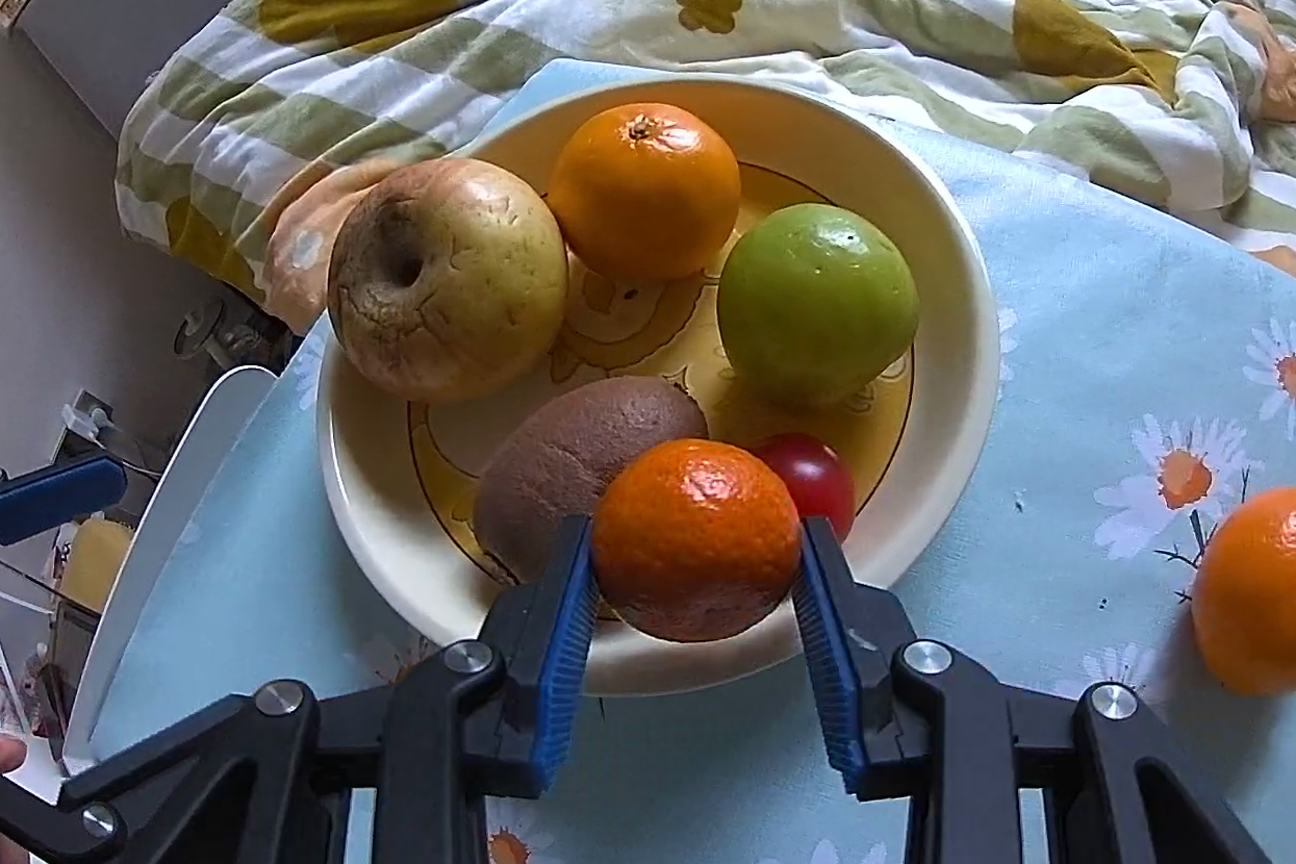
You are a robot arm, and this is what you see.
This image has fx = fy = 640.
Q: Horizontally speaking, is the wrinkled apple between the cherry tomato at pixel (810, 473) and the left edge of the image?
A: yes
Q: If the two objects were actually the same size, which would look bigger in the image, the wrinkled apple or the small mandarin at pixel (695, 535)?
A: the small mandarin
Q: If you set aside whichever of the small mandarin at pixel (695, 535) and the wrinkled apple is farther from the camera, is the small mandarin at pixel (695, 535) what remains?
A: yes
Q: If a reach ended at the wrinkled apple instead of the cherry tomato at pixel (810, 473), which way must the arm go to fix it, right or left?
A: right
